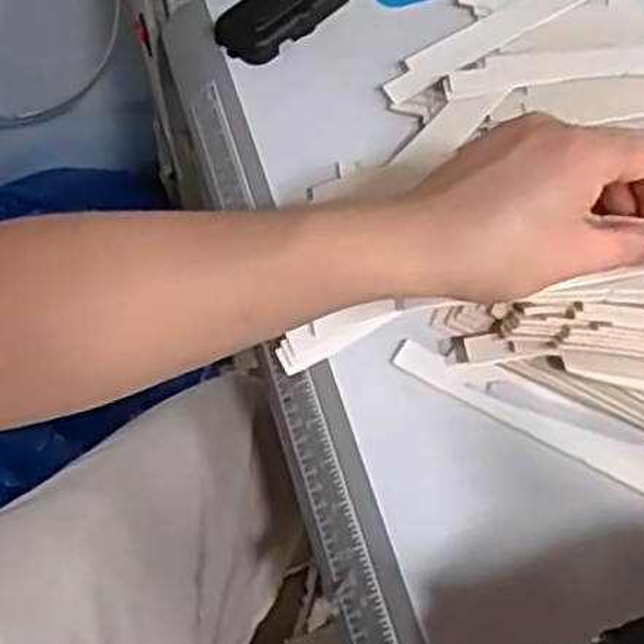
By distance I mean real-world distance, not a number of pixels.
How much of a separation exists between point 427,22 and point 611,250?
305mm

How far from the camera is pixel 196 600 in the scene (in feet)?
1.85

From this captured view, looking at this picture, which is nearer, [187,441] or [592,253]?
[592,253]

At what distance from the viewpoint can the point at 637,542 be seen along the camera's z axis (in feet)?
1.59

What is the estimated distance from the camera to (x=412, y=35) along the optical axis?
0.66 m

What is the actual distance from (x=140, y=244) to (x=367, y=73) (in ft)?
1.01

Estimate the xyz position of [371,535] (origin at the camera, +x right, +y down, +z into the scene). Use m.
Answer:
(0.026, 0.113, 0.498)

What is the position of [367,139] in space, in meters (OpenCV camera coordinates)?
(0.031, -0.126, 0.621)

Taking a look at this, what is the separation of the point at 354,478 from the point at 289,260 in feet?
0.53

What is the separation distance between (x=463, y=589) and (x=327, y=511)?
0.08m

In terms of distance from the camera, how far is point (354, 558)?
19.43 inches

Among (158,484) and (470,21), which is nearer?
(158,484)

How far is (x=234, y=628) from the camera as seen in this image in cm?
63.1

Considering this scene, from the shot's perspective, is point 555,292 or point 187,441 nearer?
point 555,292

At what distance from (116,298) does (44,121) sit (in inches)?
34.95

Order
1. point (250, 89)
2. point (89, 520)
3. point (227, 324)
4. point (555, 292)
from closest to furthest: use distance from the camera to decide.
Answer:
point (227, 324) < point (555, 292) < point (89, 520) < point (250, 89)

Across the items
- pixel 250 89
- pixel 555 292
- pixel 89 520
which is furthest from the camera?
pixel 250 89

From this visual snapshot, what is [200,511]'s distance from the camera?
587mm

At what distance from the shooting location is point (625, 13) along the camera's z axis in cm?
65.8

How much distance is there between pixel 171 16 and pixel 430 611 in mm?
467

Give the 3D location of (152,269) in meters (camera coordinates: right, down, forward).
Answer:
(-0.074, -0.023, 0.394)

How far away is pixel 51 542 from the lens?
22.60 inches

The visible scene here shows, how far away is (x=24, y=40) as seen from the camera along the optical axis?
1106 millimetres
